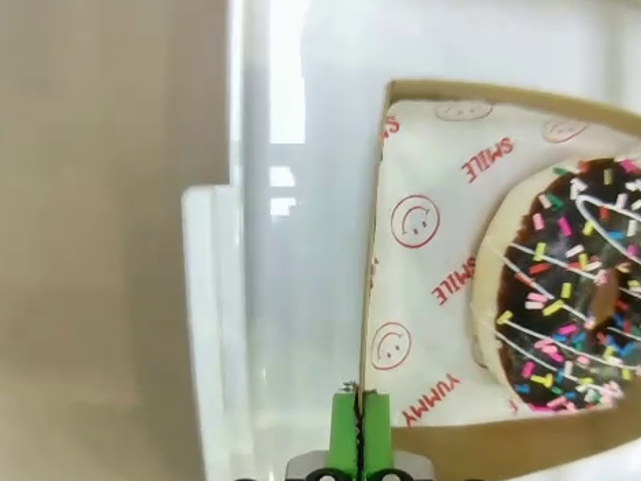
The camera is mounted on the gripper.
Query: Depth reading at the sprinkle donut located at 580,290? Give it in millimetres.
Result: Estimated at 158 mm.
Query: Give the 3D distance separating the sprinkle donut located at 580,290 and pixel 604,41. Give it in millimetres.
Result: Close to 104 mm.
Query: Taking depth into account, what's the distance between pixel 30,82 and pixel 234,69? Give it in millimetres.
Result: About 94 mm.
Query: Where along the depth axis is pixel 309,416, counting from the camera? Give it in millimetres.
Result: 197 mm.
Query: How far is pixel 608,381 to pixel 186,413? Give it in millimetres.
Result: Approximately 182 mm.
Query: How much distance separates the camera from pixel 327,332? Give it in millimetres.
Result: Around 190 mm.
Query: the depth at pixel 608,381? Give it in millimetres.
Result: Depth: 170 mm.
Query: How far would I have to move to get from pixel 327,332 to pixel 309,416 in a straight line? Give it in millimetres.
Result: The distance is about 39 mm.
